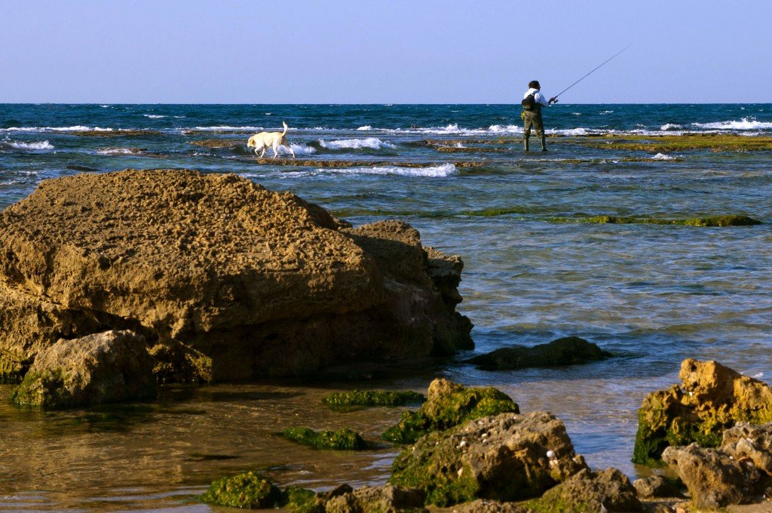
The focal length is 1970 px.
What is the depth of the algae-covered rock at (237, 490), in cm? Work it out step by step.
Edges: (203, 494), (281, 493)
True span: about 28.8 cm
Apparent span = sqrt((281 - 203)^2 + (494 - 493)^2) = 78 px
Distance from the camera = focal length * true span / apparent span = 1970 * 28.8 / 78 = 727.4 cm
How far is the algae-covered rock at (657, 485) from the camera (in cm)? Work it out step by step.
Edges: (634, 487), (679, 484)
True span: about 16.3 cm
Apparent span = sqrt((679 - 634)^2 + (487 - 484)^2) = 45 px
Distance from the camera = focal length * true span / apparent span = 1970 * 16.3 / 45 = 713.6 cm
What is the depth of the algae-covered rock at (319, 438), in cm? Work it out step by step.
Edges: (283, 437), (364, 440)
True span: about 35.7 cm
Apparent span = sqrt((364 - 283)^2 + (440 - 437)^2) = 81 px
Distance from the camera = focal length * true span / apparent span = 1970 * 35.7 / 81 = 868.3 cm
